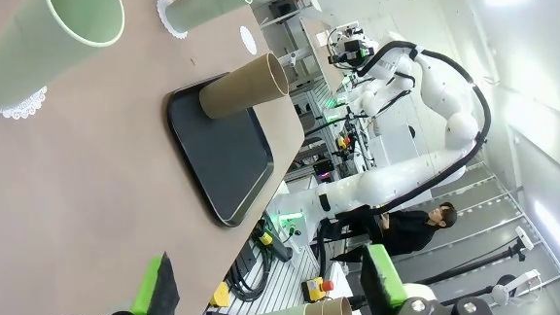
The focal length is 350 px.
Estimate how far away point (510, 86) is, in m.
3.454
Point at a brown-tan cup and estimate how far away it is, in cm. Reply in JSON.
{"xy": [260, 81], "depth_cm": 60.0}
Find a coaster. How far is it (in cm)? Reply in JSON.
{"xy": [26, 109], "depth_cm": 30.9}
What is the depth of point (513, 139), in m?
3.849
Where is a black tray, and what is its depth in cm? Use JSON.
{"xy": [227, 153], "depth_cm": 69.2}
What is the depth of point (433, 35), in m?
4.397
